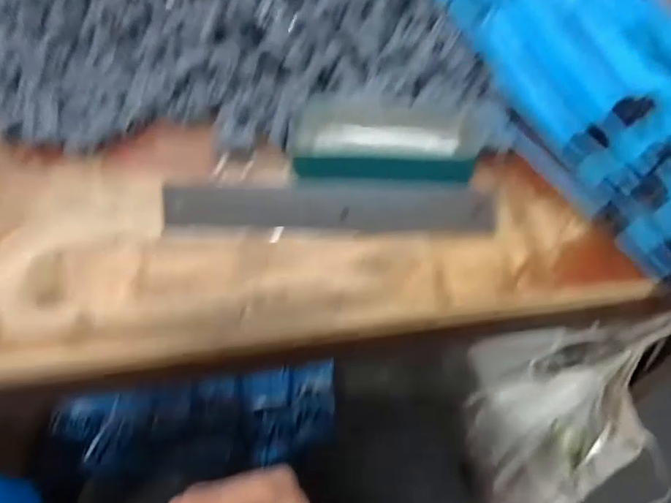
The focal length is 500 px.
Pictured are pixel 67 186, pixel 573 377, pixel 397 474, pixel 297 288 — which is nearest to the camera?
pixel 297 288

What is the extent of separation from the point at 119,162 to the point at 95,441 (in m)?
0.733

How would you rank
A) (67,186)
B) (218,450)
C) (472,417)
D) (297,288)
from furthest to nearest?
(218,450) → (472,417) → (67,186) → (297,288)

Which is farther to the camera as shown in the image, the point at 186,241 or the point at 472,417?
the point at 472,417

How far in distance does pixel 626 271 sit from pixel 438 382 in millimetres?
787

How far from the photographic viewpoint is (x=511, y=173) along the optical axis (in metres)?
0.433

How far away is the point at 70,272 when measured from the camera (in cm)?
35.1

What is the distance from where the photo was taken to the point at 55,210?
0.387 metres

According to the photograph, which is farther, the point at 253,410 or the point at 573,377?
the point at 253,410

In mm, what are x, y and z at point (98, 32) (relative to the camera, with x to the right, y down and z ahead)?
(-236, -217, 495)

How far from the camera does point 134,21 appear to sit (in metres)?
0.499

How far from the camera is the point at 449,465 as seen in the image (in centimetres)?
107.5

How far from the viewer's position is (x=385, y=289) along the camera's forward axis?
0.353m

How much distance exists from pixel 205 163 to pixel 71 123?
0.383ft

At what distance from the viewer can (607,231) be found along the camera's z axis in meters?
0.381

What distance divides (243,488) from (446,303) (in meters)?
0.180

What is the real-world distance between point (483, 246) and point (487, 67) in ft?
0.621

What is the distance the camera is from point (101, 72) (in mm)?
476

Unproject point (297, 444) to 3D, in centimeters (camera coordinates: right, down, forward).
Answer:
(-7.5, 37.7, 97.5)

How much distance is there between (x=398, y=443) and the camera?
1105 mm

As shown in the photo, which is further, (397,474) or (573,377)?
(397,474)

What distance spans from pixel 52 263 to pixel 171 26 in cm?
25.8

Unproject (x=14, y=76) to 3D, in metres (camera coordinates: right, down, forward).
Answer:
(-0.296, -0.161, 0.459)
